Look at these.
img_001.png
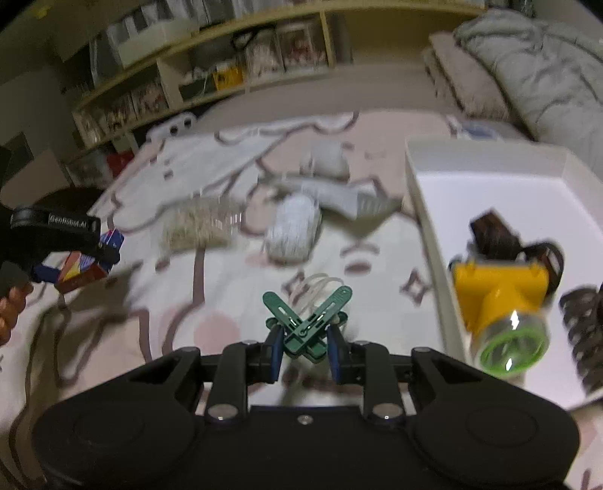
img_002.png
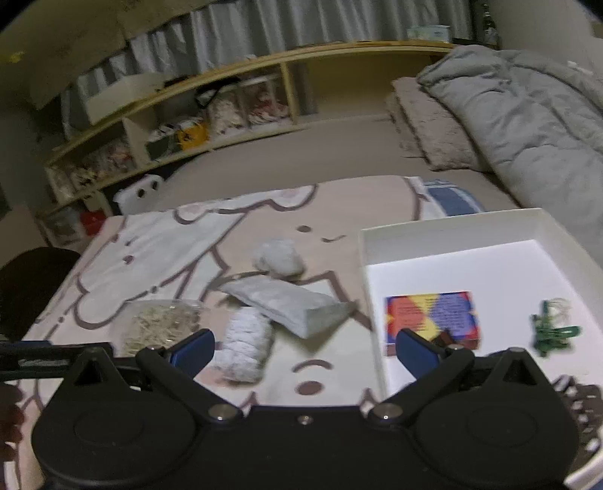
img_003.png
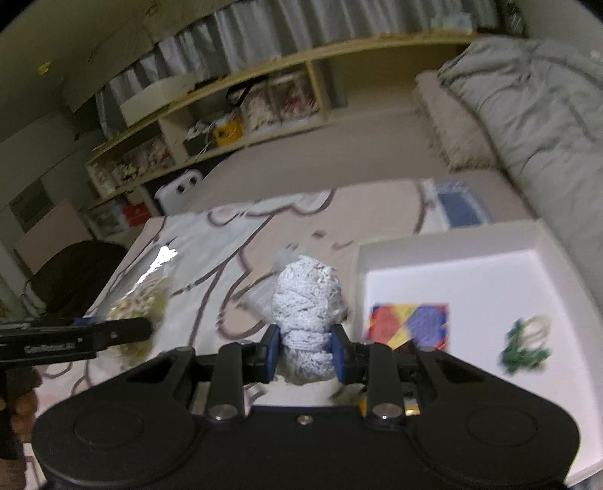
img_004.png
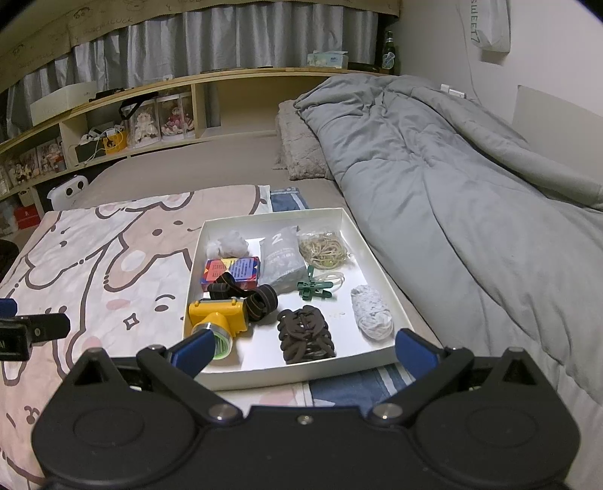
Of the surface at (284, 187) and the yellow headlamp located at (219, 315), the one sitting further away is the surface at (284, 187).
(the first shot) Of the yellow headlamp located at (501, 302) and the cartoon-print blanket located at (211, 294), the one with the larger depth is the cartoon-print blanket.
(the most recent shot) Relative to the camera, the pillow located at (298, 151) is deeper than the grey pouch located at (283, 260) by 39.3 cm.
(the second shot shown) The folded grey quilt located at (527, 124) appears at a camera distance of 38.4 cm.
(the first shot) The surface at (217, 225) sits 29.2 cm from the camera.
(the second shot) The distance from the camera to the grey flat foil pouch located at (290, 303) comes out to 27.5 cm.
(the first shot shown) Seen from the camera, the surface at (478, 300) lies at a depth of 15.8 cm.
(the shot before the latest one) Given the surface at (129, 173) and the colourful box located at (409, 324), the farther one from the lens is the surface at (129, 173).
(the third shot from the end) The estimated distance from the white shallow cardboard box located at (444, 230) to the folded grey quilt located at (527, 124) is 37.2 cm.
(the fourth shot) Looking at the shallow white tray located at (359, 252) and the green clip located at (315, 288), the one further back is the shallow white tray.
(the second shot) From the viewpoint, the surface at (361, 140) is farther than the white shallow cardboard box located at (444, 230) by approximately 46.8 cm.
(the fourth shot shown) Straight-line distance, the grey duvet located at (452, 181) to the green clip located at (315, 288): 31.6 cm.
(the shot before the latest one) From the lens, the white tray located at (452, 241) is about 33.5 cm away.
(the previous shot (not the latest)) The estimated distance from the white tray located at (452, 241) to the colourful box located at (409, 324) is 13.6 cm.
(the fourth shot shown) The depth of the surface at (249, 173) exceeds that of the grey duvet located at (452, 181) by 41.0 cm.
